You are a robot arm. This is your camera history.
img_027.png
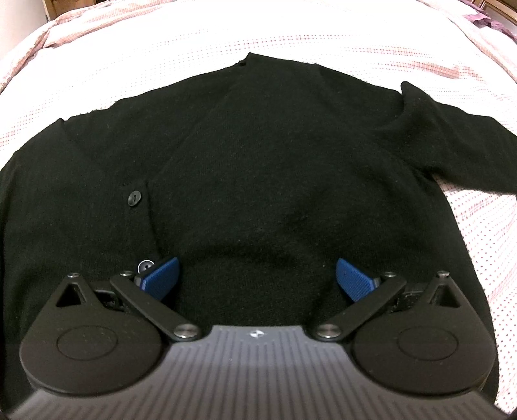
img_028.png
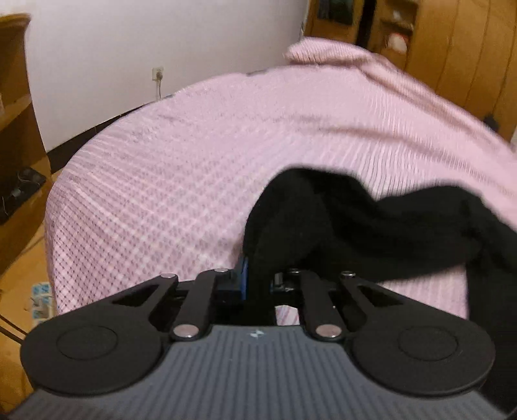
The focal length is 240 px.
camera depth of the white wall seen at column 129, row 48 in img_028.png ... 106 cm.
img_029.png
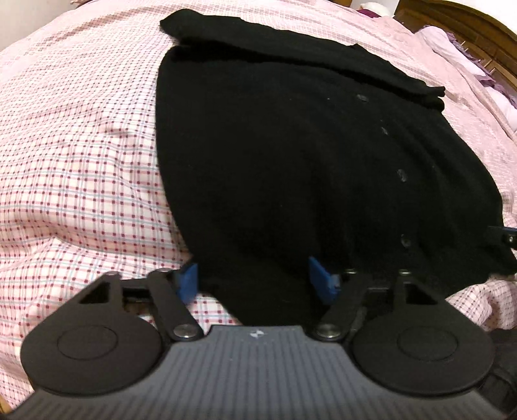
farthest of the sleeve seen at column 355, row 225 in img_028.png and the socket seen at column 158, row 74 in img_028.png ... The socket.
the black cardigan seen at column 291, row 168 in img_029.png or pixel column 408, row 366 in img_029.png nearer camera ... Pixel column 408, row 366 in img_029.png.
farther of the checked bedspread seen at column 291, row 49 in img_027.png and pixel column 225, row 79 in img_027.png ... The checked bedspread seen at column 291, row 49 in img_027.png.
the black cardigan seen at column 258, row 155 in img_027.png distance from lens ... 18 cm.
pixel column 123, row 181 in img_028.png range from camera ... 23 cm.
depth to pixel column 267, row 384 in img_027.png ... 4 cm.
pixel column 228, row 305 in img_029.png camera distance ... 12 cm.
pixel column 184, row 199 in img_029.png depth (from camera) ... 13 cm.
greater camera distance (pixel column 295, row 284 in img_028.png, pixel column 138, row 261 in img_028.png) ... Pixel column 138, row 261 in img_028.png.
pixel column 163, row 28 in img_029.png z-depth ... 26 cm.
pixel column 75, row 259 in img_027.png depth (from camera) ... 13 cm.
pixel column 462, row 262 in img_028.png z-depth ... 19 cm.
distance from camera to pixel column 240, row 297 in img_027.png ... 13 cm.
